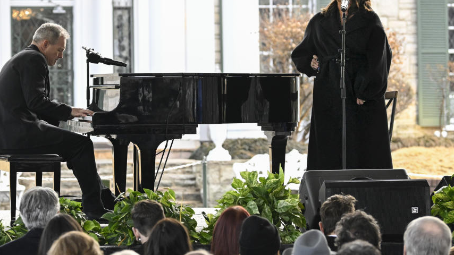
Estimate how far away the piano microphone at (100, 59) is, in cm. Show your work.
Edge pixels: (86, 54), (126, 66)
Actual size parallel to the image plane ≈ 33.3 cm
Size in pixels = √((126 - 86)² + (66 - 54)²) = 42 px
Focal length ≈ 1560 px
Depth = focal length · actual size / size in pixels = 1560 · 33.3 / 42 = 1236.9 cm
